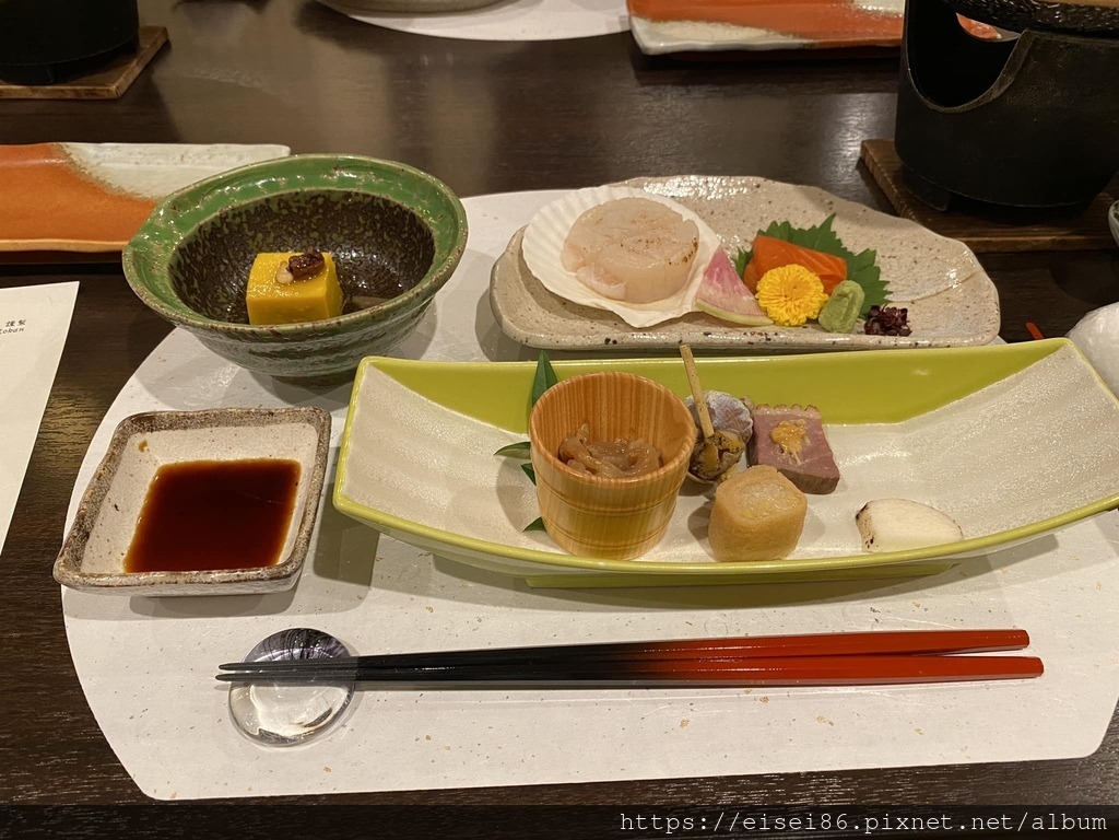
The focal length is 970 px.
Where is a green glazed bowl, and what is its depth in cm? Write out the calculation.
Location: (298, 216)
Edges: (125, 272), (463, 242)
Span in pixels = sqrt((463 - 125)**2 + (272 - 242)**2) = 339 px
True span ~ 11.7 cm
Depth = focal length * true span / span in pixels = 970 * 11.7 / 339 = 33.5 cm
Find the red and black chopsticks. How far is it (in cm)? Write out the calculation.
Location: (676, 663)
Edges: (223, 674), (1034, 657)
Span in pixels = sqrt((1034 - 223)**2 + (674 - 657)**2) = 811 px
True span ~ 20.9 cm
Depth = focal length * true span / span in pixels = 970 * 20.9 / 811 = 25.0 cm
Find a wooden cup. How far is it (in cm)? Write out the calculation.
Location: (604, 498)
Edges: (600, 556), (617, 374)
Span in pixels = sqrt((617 - 600)**2 + (556 - 374)**2) = 183 px
True span ~ 5.0 cm
Depth = focal length * true span / span in pixels = 970 * 5.0 / 183 = 26.5 cm
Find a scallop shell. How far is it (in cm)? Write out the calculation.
Location: (573, 288)
Edges: (526, 232), (701, 281)
Span in pixels = sqrt((701 - 526)**2 + (281 - 232)**2) = 182 px
True span ~ 6.7 cm
Depth = focal length * true span / span in pixels = 970 * 6.7 / 182 = 35.7 cm
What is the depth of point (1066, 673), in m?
0.254
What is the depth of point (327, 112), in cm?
50.6
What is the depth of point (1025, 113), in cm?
35.4
